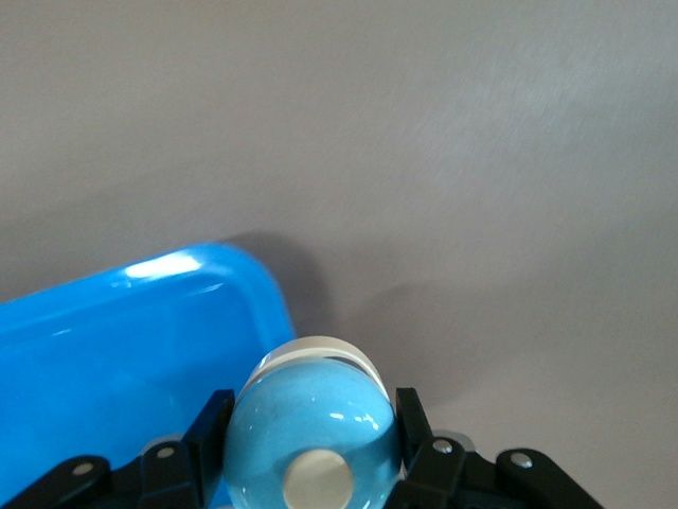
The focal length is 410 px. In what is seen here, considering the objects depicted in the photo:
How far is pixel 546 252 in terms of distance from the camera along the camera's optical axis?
20.7 centimetres

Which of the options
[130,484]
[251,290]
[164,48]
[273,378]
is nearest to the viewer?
[130,484]

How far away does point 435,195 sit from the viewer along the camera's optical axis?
0.208 metres

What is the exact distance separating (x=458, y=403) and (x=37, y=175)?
0.263 meters

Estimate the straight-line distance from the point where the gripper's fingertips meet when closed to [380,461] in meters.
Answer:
0.048

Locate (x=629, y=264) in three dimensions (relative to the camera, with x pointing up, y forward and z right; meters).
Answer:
(-0.004, 0.203, 0.144)

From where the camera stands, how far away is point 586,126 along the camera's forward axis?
19.8cm

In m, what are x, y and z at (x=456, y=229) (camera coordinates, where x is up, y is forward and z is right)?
(0.014, 0.209, 0.058)

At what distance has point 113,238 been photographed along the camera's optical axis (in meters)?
0.226

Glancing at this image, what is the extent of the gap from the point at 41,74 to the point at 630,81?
0.300 metres

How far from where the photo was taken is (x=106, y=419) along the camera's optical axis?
0.235 m

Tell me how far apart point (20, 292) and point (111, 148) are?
0.101 m

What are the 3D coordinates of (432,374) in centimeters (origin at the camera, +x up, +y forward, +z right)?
(-6.4, 21.9, 4.9)

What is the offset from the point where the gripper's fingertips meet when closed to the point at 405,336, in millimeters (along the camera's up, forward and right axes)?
(17, 54, 45)

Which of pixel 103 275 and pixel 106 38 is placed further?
pixel 106 38

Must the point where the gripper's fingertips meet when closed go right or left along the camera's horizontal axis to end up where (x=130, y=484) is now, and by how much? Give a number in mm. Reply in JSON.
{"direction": "left", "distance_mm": 44}

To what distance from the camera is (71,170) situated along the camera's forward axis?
0.223 metres

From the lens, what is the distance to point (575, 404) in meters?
0.214

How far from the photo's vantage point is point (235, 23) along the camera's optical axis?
0.206 meters

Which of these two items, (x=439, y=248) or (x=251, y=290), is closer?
(x=251, y=290)

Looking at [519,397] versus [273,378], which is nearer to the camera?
[273,378]

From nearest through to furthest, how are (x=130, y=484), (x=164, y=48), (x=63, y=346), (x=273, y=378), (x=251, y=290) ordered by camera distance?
(x=130, y=484), (x=273, y=378), (x=251, y=290), (x=164, y=48), (x=63, y=346)

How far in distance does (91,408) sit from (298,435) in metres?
0.181

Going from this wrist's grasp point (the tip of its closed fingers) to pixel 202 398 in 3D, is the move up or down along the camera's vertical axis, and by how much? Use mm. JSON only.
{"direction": "down", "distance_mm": 20}

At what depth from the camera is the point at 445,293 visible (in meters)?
0.214

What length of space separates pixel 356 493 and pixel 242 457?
3.5 cm

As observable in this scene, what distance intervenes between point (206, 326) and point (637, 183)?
0.760 ft
